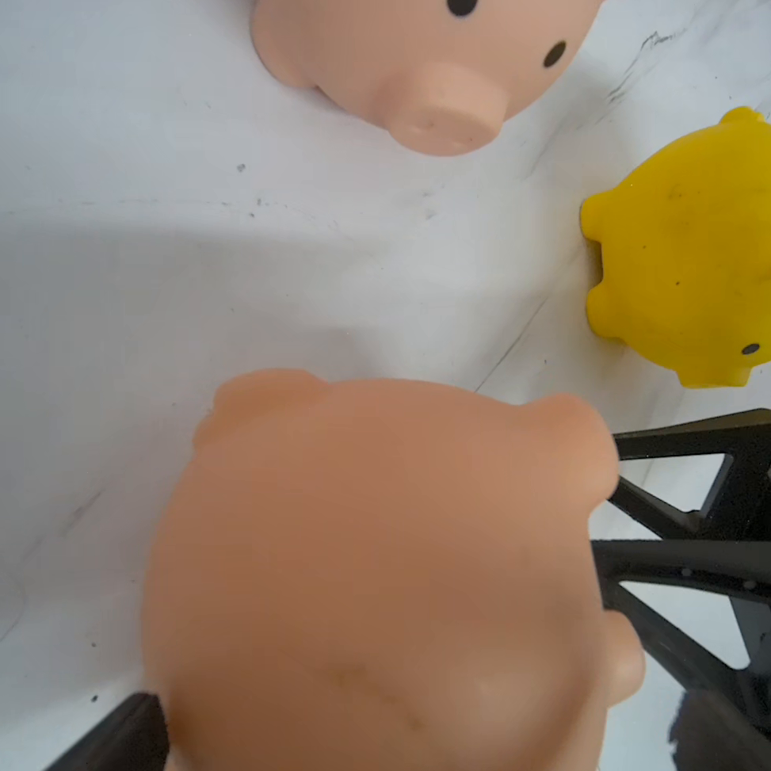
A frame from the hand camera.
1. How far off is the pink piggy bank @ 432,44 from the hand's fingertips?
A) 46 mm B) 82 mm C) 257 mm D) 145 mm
D
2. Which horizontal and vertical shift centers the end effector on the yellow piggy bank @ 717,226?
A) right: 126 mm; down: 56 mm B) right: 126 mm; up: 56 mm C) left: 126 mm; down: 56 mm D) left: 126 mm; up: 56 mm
B
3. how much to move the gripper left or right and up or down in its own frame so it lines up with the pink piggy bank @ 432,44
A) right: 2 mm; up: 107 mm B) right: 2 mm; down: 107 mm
A
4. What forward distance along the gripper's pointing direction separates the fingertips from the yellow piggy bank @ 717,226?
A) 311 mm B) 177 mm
B
